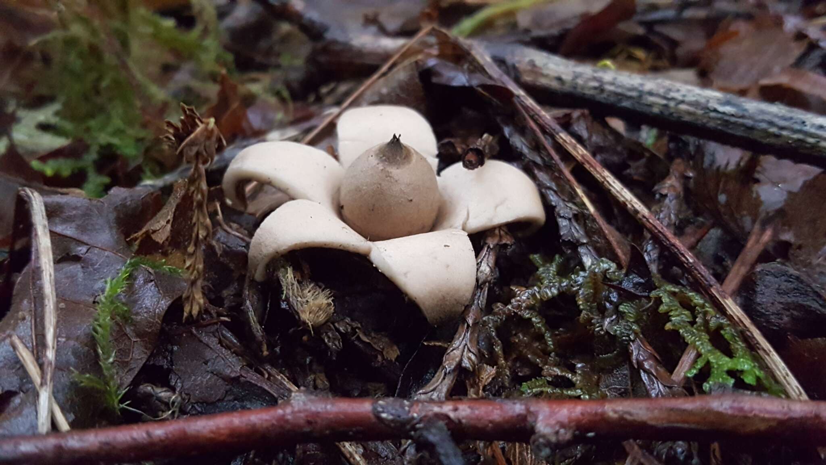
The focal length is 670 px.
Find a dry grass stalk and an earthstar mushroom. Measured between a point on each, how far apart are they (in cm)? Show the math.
Dry grass stalk: pixel (48, 301), depth ~ 9.9 cm
Earthstar mushroom: pixel (386, 204), depth ~ 11.5 cm
Offset in the image plane ~ 5.2 cm
Depth offset = 11.5 - 9.9 = 1.6 cm
Straight-line distance = sqrt(offset in the image plane**2 + depth offset**2) = sqrt(5.2**2 + 1.6**2) = 5.4 cm
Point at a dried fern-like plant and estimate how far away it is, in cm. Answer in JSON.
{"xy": [201, 158], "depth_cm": 10.5}
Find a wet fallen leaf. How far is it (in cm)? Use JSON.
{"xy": [749, 54], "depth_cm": 17.8}
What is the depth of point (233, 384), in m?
0.103
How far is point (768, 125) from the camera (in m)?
0.129
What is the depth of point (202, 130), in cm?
10.3
